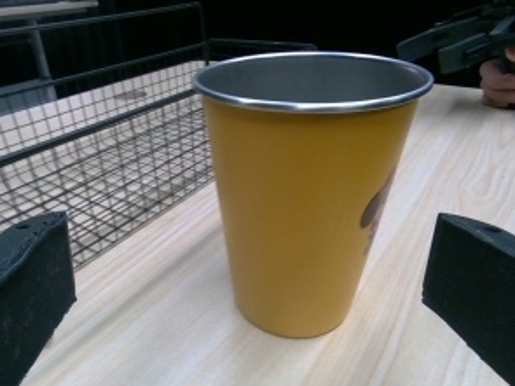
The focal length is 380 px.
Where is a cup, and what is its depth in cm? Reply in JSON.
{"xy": [311, 110], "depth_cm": 10.6}
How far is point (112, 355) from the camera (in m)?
0.172
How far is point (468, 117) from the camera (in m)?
0.406
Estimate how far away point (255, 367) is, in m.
0.163
